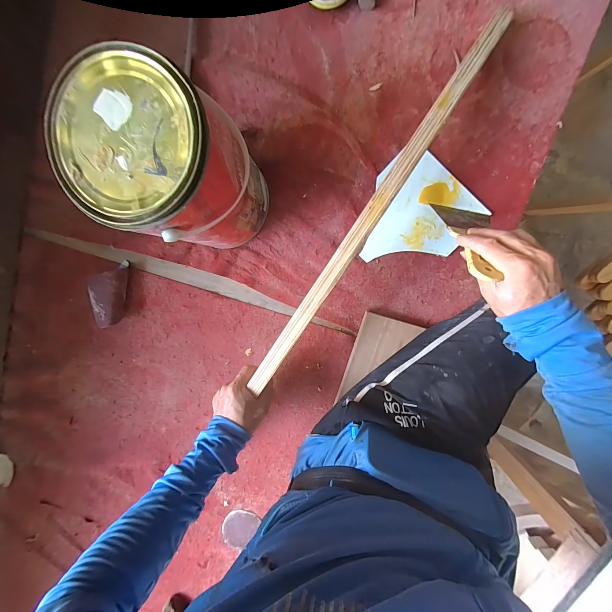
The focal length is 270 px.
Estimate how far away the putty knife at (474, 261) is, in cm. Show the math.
Edges: (430, 204), (502, 280)
True size parallel to the image plane ~ 14.9 cm
Apparent size = sqrt((502 - 430)**2 + (280 - 204)**2) = 105 px
Distance from the camera = focal length * true size / apparent size = 270 * 14.9 / 105 = 38.3 cm
